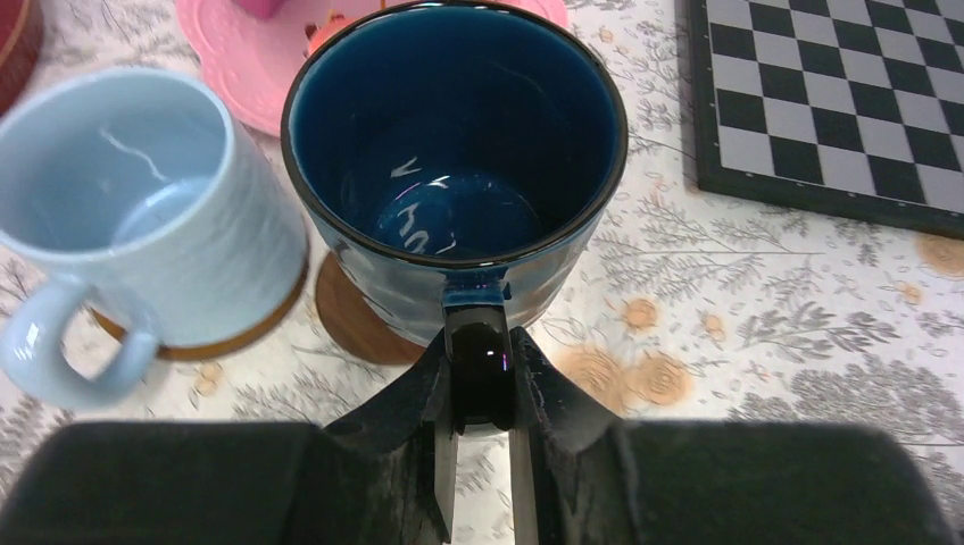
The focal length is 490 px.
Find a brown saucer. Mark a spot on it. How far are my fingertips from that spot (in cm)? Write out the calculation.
Where the fingertips would meet: at (484, 338), depth ≈ 14.9 cm
Brown saucer: at (356, 328), depth ≈ 26.1 cm
Ahead = object depth - fingertip depth = 26.1 - 14.9 = 11.2 cm
Right of the fingertips ≈ -6.8 cm
Down from the fingertips ≈ 0.9 cm
Straight-line distance = sqrt(ahead^2 + right^2 + down^2) = sqrt(11.2^2 + (-6.8)^2 + 0.9^2) = 13.1 cm
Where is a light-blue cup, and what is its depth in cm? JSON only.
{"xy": [151, 216], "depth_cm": 25.9}
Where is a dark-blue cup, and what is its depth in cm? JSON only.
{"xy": [453, 124], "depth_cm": 17.7}
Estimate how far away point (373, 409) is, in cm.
8.6
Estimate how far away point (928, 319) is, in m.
0.311
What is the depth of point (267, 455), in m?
0.033
